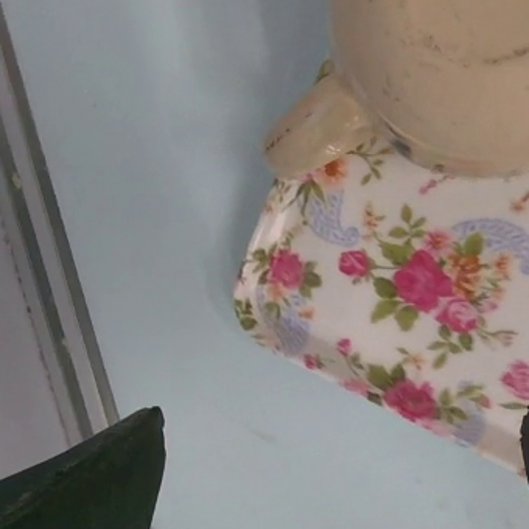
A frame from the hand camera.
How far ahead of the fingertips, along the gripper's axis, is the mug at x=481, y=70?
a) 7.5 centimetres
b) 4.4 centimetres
a) 7.5 centimetres
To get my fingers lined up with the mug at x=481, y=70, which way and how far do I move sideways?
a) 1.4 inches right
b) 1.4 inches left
a) 1.4 inches right
